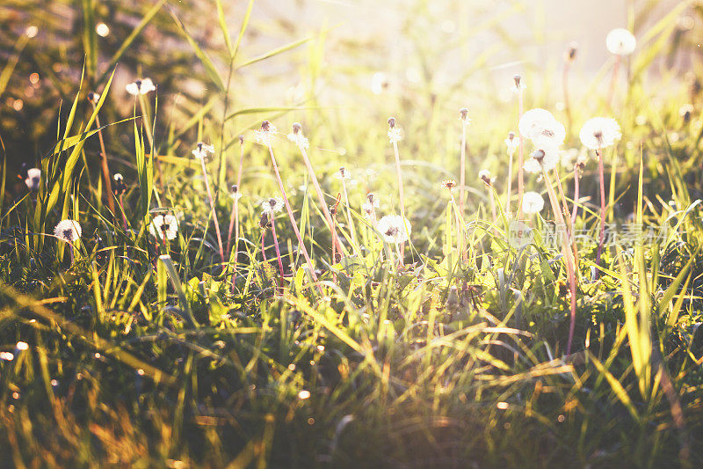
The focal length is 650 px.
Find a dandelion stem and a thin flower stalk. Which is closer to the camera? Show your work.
Dandelion stem: at (567, 257), depth ≈ 74.1 cm
Thin flower stalk: at (289, 208), depth ≈ 84.6 cm
Compare the depths: 74.1 < 84.6
Closer to the camera: dandelion stem
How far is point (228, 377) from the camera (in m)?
0.711
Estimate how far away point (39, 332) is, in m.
0.731
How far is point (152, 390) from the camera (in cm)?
68.7
